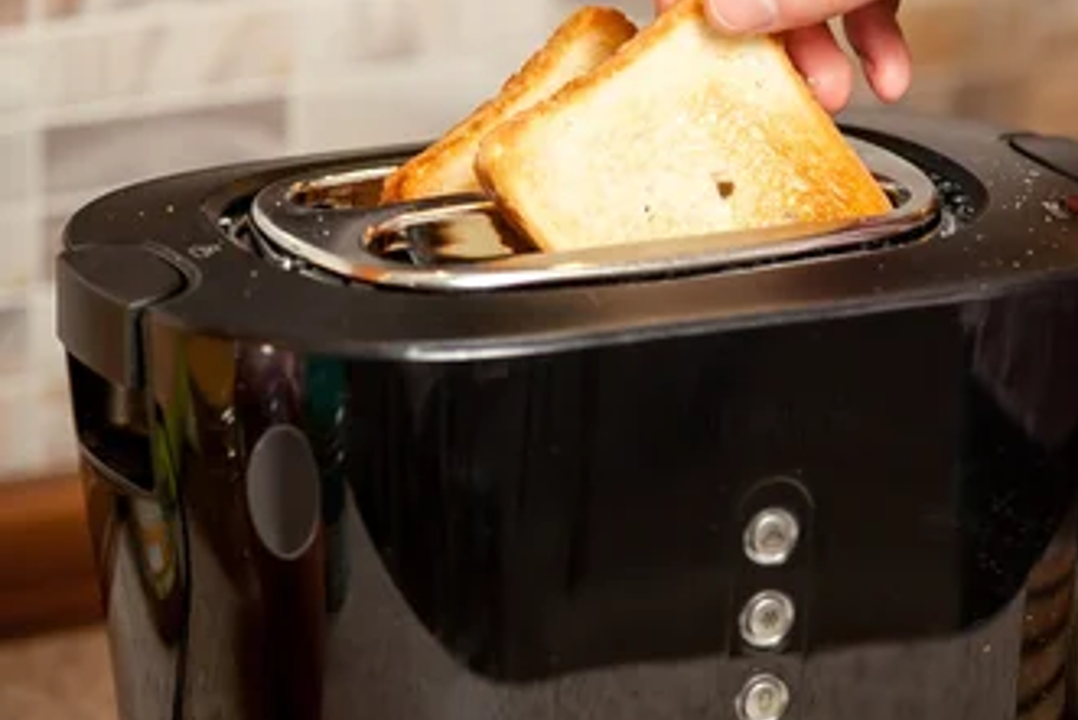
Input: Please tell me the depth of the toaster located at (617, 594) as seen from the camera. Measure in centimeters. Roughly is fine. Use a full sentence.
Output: Relative to the camera, the toaster located at (617, 594) sits at a depth of 117 cm.
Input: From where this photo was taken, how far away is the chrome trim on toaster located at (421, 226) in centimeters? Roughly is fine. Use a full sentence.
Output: As far as I can tell, the chrome trim on toaster located at (421, 226) is 122 cm from the camera.
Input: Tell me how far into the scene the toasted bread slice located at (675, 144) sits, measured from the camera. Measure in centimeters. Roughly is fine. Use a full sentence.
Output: The depth of the toasted bread slice located at (675, 144) is 122 cm.
